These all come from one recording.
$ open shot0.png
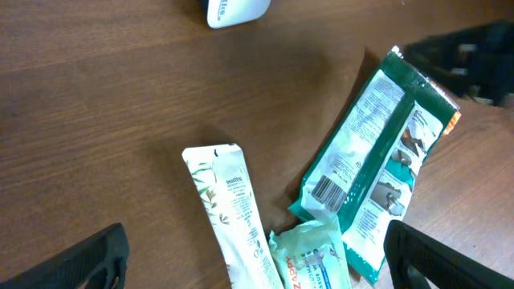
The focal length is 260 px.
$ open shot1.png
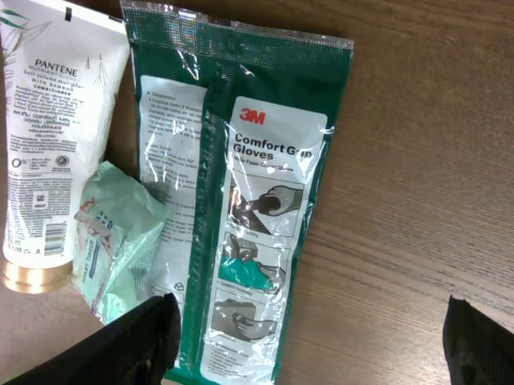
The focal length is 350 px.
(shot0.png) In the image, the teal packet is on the right.
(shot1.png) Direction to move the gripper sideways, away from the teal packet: right.
